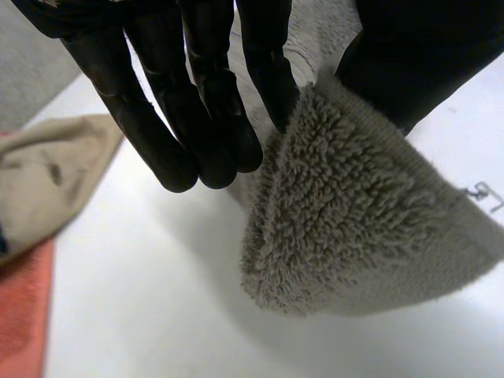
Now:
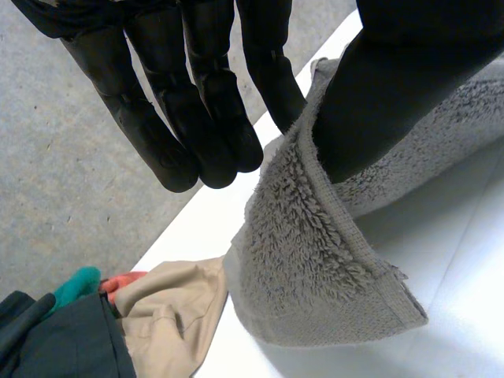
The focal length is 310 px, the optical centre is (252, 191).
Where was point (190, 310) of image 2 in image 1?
[72, 163]
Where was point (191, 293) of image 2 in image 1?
[75, 146]
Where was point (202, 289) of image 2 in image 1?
[89, 144]
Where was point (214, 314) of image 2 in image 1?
[98, 166]
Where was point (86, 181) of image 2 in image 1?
out of view
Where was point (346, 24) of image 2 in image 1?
out of view
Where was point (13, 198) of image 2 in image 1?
out of view
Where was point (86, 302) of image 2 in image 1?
out of view
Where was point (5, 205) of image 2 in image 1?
out of view
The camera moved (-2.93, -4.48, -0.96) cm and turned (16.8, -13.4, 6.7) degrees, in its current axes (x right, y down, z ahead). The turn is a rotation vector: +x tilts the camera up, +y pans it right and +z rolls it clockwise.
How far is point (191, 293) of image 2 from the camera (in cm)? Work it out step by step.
Same point in image 1: (75, 146)
Lens distortion: small
Without the rotation = (75, 146) rotated by (-16.8, 13.4, -6.7) degrees = (162, 253)
Disparity in y = 253 - 293 = -40 px
Pixels from centre = 253 - 191 = 62 px
Depth = (focal length * move down - pixels from centre * move ahead) / disparity = (310 * (-4.48) - 62 * (-0.96)) / (-40) = (-1388.8 - (-59.52)) / (-40) = -1329.28 / (-40) = 33.2 cm
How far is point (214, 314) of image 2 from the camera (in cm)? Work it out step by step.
Same point in image 1: (98, 166)
Lens distortion: small
Without the rotation = (98, 166) rotated by (-16.8, 13.4, -6.7) degrees = (181, 270)
Disparity in y = 270 - 314 = -44 px
Pixels from centre = 270 - 191 = 79 px
Depth = (focal length * move down - pixels from centre * move ahead) / disparity = (310 * (-4.48) - 79 * (-0.96)) / (-44) = (-1388.8 - (-75.84)) / (-44) = -1312.96 / (-44) = 29.8 cm
